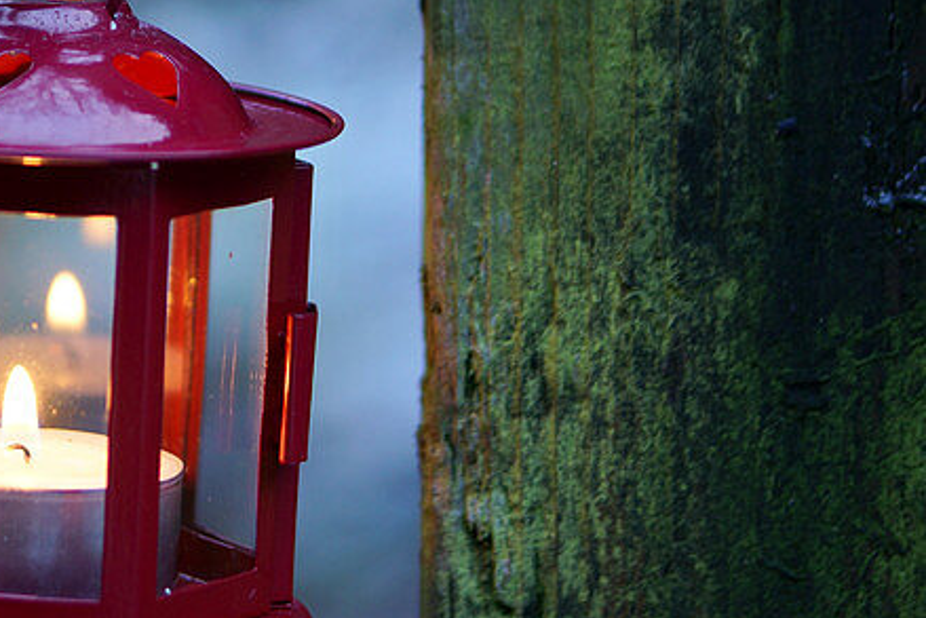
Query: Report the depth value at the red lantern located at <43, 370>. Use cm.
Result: about 42.8 centimetres
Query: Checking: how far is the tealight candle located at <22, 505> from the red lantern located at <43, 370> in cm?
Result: about 2.4 centimetres
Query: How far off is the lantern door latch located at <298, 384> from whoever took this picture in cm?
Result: about 42.3 centimetres
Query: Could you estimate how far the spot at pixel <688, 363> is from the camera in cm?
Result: about 44.1 centimetres
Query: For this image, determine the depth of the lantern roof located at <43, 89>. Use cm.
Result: about 39.2 centimetres
